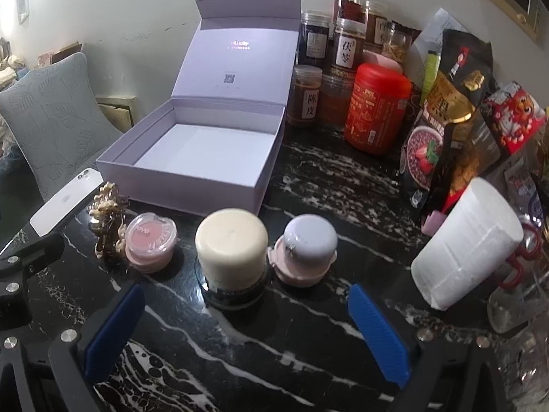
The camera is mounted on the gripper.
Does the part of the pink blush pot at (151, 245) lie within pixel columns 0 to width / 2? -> Yes.
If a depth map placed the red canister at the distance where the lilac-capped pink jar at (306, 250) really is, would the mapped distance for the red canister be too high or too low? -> Too low.
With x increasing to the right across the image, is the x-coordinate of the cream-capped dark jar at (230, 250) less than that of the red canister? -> Yes.
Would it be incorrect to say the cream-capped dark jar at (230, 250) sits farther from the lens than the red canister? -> Yes.
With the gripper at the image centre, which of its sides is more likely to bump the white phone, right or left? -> Left.
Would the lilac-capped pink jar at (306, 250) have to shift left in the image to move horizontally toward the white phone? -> Yes.
